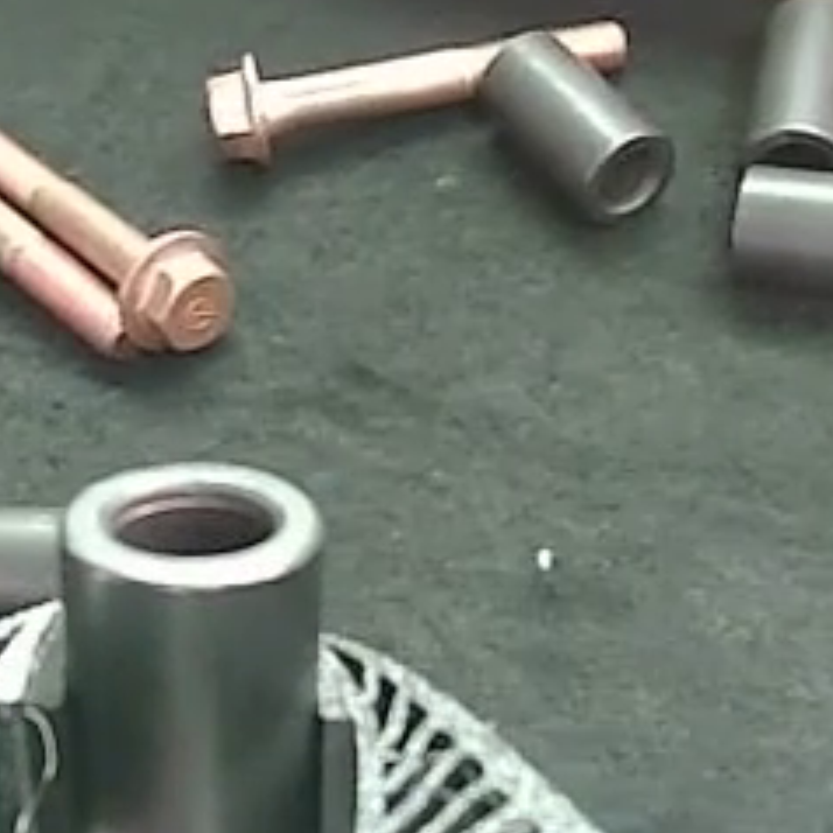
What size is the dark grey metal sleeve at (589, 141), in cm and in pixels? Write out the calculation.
Physical size ≈ 3.9 cm
Edges: (500, 52), (648, 200)
Size in pixels = sqrt((648 - 500)^2 + (200 - 52)^2) = 209 px
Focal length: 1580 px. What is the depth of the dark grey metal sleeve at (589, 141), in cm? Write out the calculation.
Depth = focal length * physical size / size in pixels = 1580 * 3.9 / 209 = 29.5 cm
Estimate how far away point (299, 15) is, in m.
0.353
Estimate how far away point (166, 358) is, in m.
0.293
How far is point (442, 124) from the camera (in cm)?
31.3
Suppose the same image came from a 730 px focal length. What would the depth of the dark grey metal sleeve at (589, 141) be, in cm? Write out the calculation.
Depth = focal length * physical size / size in pixels = 730 * 3.9 / 209 = 13.6 cm
